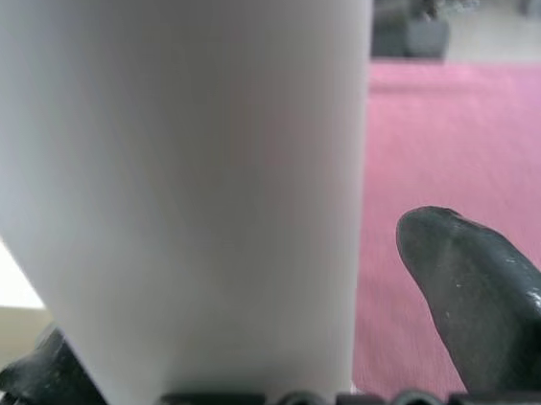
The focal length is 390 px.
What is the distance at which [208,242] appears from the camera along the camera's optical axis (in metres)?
0.05

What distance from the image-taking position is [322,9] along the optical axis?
52 mm

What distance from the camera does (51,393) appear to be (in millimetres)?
65

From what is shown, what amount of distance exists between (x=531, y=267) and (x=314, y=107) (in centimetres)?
5.6

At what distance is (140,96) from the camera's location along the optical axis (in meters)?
0.05

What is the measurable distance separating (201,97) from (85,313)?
0.04 metres

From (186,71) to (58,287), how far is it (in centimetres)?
3.9

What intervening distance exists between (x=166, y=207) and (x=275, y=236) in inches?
0.64

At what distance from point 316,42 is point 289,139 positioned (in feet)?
0.04

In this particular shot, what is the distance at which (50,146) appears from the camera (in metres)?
0.06

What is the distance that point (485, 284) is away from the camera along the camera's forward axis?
0.221ft

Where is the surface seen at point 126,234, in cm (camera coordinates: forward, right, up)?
(5.4, -2.0, -0.4)

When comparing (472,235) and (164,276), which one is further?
(472,235)

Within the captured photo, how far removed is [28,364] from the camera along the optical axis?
0.06m

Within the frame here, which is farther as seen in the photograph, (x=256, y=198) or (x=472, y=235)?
(x=472, y=235)

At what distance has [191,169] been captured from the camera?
5.2cm

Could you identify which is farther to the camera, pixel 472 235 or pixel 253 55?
pixel 472 235

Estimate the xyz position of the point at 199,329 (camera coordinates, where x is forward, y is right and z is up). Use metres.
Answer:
(0.060, -0.011, -0.020)

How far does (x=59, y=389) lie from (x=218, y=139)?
2.06 inches

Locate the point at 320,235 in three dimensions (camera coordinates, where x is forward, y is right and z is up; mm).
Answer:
(62, 8, -5)

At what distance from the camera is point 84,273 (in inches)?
2.29
